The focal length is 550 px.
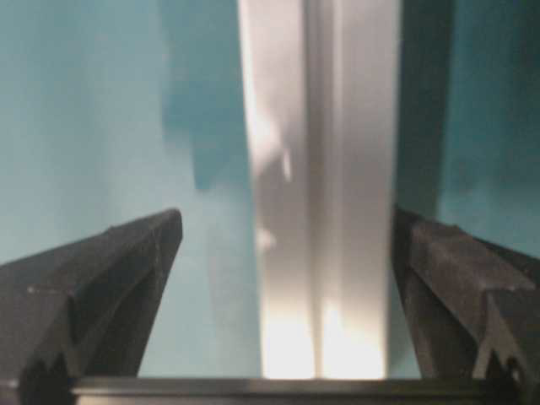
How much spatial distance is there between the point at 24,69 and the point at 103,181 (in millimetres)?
41

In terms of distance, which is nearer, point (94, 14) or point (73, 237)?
point (94, 14)

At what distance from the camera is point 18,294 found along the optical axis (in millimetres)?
87

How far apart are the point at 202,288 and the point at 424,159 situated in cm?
8.8

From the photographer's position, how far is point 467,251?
109 millimetres

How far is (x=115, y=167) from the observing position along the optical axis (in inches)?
7.03

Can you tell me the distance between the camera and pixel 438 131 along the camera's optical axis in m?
0.165

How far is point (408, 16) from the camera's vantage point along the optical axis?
15.2 centimetres

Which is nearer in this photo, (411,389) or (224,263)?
(411,389)

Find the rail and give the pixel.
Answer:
(326, 212)

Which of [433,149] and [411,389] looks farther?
[433,149]

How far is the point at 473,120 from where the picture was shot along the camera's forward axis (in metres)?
0.163

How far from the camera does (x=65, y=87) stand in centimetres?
16.9

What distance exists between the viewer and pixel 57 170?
180 millimetres

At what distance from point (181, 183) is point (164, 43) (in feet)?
0.146

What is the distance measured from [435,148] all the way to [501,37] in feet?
0.117

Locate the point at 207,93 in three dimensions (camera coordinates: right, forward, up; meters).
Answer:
(-0.018, 0.167, 0.036)

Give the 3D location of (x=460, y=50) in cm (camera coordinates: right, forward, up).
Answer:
(5.5, 15.5, 4.5)
